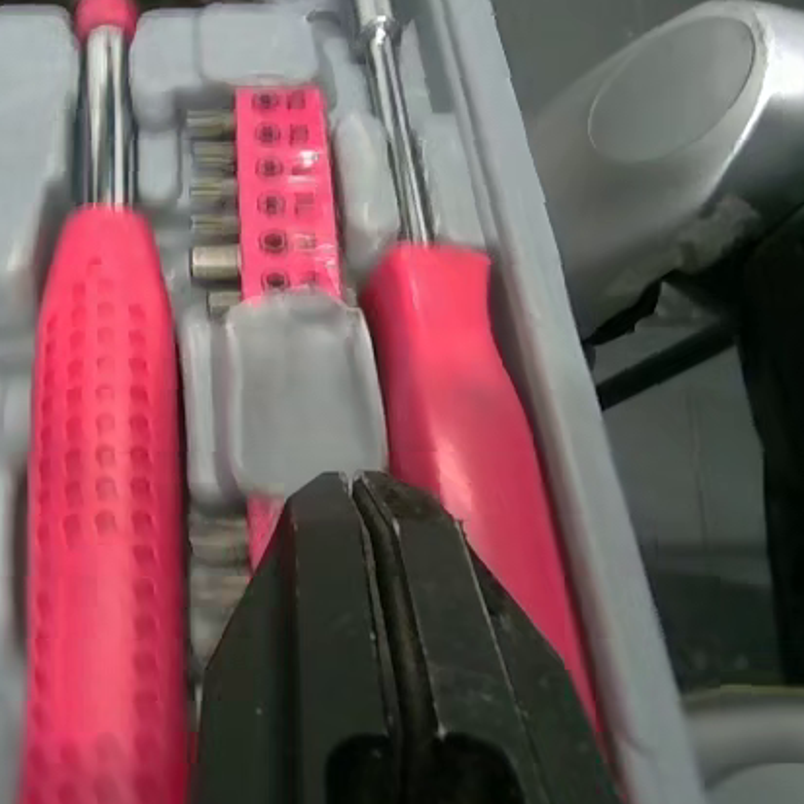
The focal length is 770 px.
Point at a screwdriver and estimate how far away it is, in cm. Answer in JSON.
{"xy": [460, 431], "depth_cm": 10.5}
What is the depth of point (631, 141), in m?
0.262
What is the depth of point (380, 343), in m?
0.118
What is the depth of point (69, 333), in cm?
11.1
